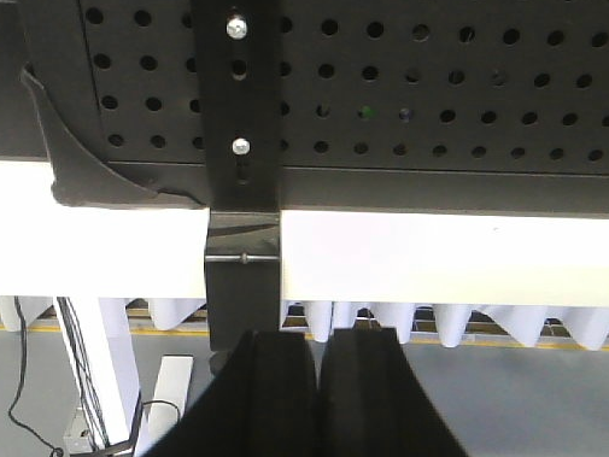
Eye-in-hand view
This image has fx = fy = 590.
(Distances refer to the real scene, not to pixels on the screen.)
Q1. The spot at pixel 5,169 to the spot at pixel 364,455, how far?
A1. 268 millimetres

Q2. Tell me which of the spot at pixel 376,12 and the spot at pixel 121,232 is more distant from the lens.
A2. The spot at pixel 121,232

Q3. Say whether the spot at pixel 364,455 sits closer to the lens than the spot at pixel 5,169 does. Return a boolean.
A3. True

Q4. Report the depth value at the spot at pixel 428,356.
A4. 1289 millimetres

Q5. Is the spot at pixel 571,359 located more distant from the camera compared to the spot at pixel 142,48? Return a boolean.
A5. True

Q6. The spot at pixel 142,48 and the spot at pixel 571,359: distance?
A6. 1300 millimetres

